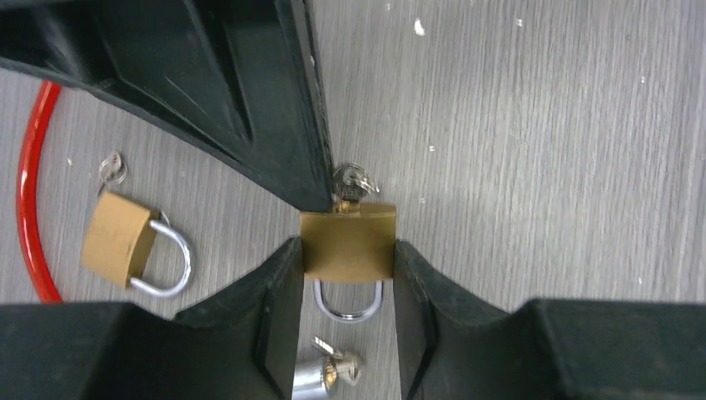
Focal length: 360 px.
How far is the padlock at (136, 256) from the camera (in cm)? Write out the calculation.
Real size ~ 6.6 cm
Edge pixels: (123, 287), (155, 211)
Apparent size = sqrt((155 - 123)**2 + (287 - 211)**2) = 82 px
Depth = focal length * real size / apparent size = 360 * 6.6 / 82 = 29.0 cm
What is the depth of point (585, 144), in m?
0.212
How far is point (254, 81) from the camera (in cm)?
10.1
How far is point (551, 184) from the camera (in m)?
0.217
